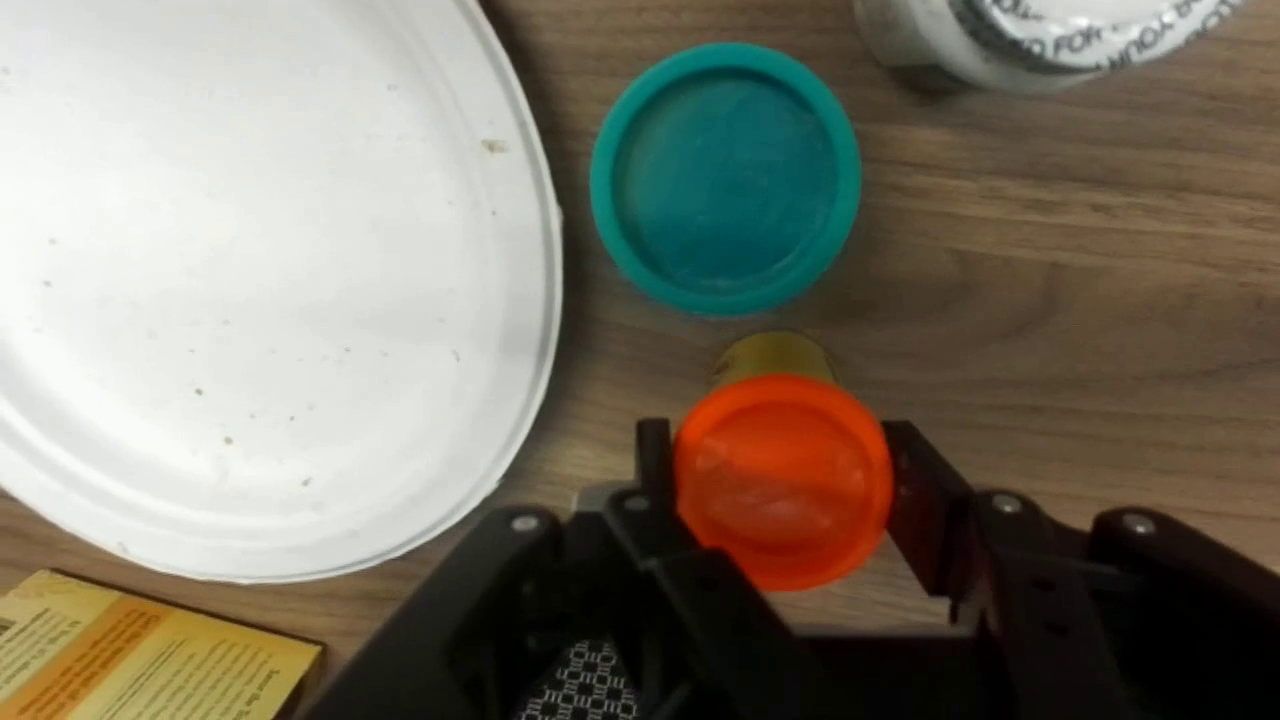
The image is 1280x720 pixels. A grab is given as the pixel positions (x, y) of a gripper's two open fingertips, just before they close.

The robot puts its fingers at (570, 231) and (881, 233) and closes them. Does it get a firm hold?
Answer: Yes

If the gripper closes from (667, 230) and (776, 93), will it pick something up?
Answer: No

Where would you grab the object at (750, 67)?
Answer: [[568, 154], [886, 183]]

